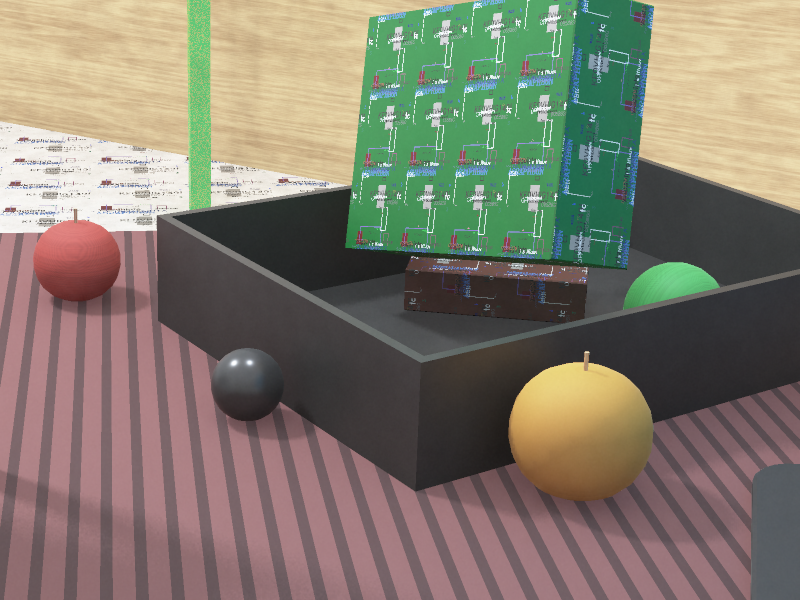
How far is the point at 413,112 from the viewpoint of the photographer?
41.79 inches

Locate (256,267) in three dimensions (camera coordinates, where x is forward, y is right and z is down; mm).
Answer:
(987, -87, -20)

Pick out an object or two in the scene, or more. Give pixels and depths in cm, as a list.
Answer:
- ball (247, 384): 93.1 cm

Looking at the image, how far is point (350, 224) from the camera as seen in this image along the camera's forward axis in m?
1.11

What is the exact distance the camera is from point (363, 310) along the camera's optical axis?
113.1 centimetres

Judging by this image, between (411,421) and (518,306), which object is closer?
(411,421)

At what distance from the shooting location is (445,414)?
87.3cm

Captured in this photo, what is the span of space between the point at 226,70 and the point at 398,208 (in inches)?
140.30

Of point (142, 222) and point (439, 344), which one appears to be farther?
point (142, 222)

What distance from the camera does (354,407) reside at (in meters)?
0.91

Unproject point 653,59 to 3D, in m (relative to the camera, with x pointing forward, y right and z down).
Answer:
(3.947, 0.615, -0.584)

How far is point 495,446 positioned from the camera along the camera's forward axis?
0.90 metres

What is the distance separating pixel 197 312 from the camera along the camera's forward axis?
105.5 centimetres

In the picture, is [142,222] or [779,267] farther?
[142,222]

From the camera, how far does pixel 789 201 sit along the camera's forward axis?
153.03 inches

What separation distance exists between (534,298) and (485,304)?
34 mm

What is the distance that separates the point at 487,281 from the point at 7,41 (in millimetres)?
4049

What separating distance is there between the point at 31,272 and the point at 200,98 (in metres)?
2.85
